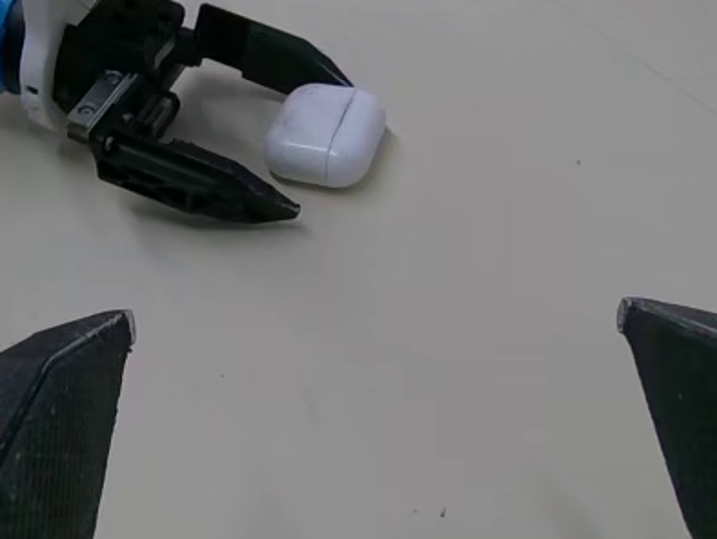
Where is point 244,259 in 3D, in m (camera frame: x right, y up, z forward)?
(-0.041, 0.004, 0.254)

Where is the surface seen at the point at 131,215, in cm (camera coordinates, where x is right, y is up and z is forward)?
(-8.7, 2.1, 26.8)

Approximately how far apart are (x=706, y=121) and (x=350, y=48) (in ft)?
0.523

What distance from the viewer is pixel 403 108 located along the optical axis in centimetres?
30.9

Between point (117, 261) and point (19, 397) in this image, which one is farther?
point (117, 261)

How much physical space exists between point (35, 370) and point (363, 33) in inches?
11.81

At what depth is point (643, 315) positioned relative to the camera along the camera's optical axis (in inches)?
3.98

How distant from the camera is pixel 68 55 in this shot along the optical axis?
25.6cm

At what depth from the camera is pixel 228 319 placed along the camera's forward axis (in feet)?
0.776

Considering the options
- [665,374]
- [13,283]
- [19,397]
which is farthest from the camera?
[13,283]

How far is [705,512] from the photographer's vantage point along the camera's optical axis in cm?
8.5

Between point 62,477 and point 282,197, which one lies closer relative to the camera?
point 62,477

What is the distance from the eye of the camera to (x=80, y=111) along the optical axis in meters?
0.251

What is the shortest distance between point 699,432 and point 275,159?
210 mm

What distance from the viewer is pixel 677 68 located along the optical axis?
327 mm

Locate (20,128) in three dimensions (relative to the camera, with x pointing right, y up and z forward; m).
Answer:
(-0.148, 0.062, 0.301)

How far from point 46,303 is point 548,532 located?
0.175 m

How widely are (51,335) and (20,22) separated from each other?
0.707 feet

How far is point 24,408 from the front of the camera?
68mm

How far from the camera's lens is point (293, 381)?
0.221 m

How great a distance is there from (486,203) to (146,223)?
129mm

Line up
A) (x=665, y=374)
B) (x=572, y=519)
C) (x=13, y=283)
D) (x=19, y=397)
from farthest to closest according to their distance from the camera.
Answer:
1. (x=13, y=283)
2. (x=572, y=519)
3. (x=665, y=374)
4. (x=19, y=397)

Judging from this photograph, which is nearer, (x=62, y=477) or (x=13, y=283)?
(x=62, y=477)
